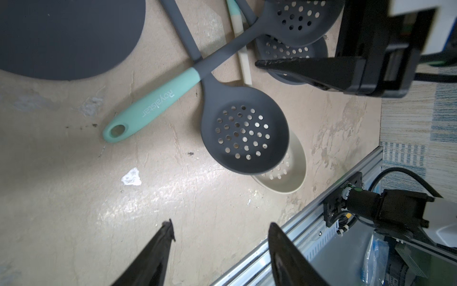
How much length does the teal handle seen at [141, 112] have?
10.2 cm
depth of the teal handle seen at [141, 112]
14.3 cm
